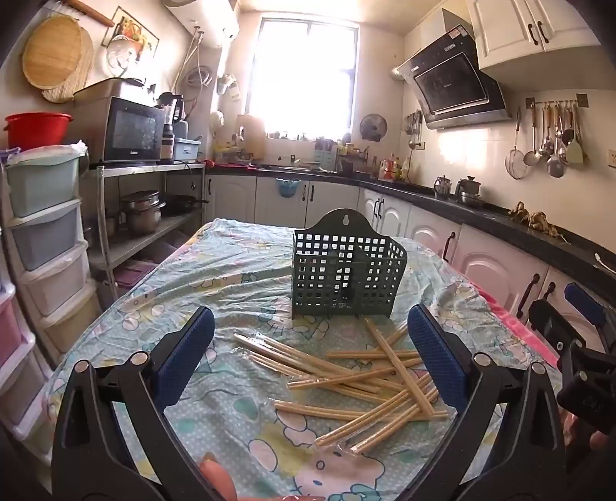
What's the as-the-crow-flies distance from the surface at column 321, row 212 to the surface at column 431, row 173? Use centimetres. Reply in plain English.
From the surface at column 321, row 212 to the surface at column 431, row 173 it is 100.0 centimetres.
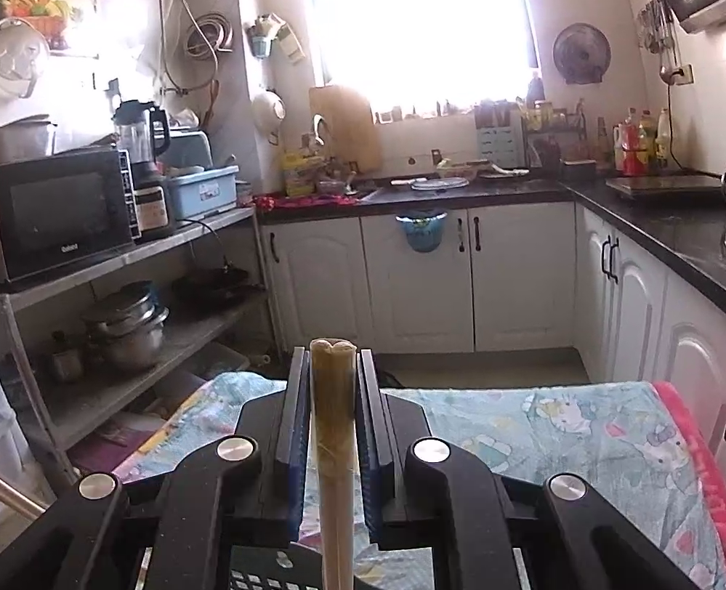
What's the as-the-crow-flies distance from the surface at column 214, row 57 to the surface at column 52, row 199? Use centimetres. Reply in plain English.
From the surface at column 214, row 57 to the surface at column 52, row 199 it is 126.8 centimetres.
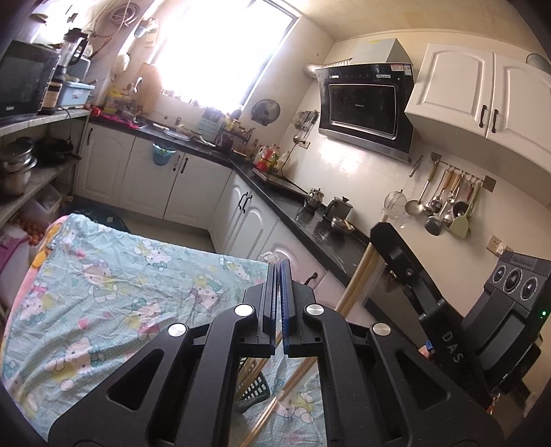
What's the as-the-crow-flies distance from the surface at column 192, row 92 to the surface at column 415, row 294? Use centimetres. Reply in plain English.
From the surface at column 192, row 92 to the surface at column 415, row 294 it is 227.3 centimetres.
